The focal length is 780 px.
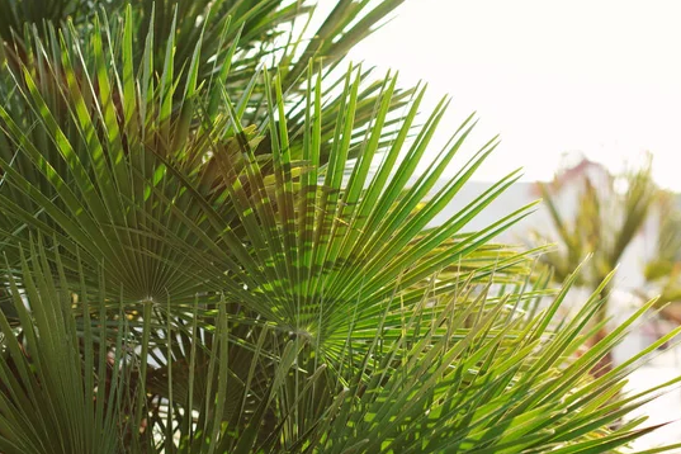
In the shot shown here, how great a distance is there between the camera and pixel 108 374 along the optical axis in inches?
41.9

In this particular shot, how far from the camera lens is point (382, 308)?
0.73m

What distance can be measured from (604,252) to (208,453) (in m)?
3.17

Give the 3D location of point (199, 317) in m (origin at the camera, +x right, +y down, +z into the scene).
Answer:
(-0.15, 0.10, 0.84)

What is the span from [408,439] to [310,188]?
24 centimetres

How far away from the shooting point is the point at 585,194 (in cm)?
354

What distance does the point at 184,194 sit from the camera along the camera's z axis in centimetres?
75

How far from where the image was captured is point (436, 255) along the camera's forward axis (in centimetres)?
77

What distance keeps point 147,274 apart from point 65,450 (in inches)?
9.0

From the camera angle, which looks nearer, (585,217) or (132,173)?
(132,173)

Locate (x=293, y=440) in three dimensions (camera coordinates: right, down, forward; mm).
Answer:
(-36, 164, 597)

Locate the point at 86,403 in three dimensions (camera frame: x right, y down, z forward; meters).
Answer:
(-0.17, 0.12, 0.54)

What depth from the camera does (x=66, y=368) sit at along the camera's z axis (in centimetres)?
53

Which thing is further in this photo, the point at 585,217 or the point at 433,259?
the point at 585,217

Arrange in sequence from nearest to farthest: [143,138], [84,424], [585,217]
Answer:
[84,424]
[143,138]
[585,217]

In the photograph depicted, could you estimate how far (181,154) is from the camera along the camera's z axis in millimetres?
755

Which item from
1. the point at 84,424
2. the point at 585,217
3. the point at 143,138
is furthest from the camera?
the point at 585,217

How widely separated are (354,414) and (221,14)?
28.0 inches

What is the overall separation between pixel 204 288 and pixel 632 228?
299 cm

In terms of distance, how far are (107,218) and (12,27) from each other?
20.2 inches

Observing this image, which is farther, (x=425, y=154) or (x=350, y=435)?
(x=425, y=154)

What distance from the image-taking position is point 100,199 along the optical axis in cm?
71

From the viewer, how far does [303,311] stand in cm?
71
